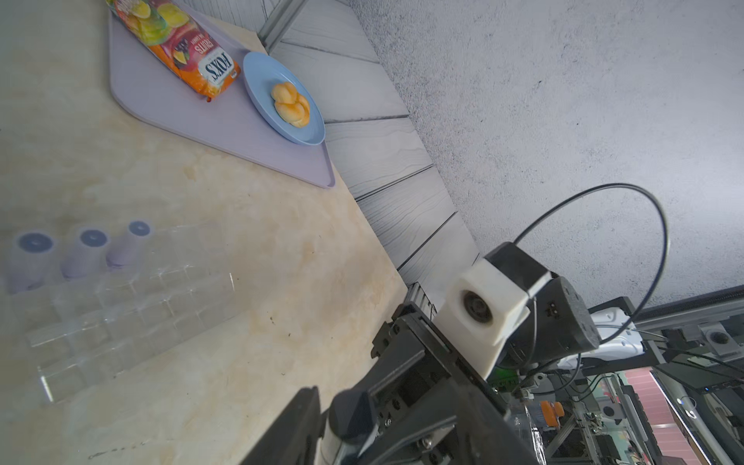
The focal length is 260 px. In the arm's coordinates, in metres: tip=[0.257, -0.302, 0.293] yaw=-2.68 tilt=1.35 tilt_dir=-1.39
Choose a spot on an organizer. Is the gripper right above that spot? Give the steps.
Organizer: at (120, 321)
Spot straight below the gripper: (132, 454)
Offset right in the image ~ -0.059 m
Offset up in the image ~ 0.090 m
Image right, in the arm's axes = (cos(yaw), sin(yaw)) = (cos(-2.68), sin(-2.68)) = (-0.895, -0.445)
Image up, in the arm's axes = (-sin(yaw), cos(yaw)) = (0.445, -0.895)
Move = offset right * image right + offset up * image up = -0.059 * (-0.895, -0.445) + 0.090 * (0.445, -0.895) = (0.093, -0.054) m
Target = tip + move = (0.257, -0.302) + (0.093, -0.054) = (0.350, -0.356) m
Distance to move = sqrt(0.093**2 + (-0.054)**2) = 0.108 m
Lined up (within 0.02 m)? 0.108 >= 0.02, so no
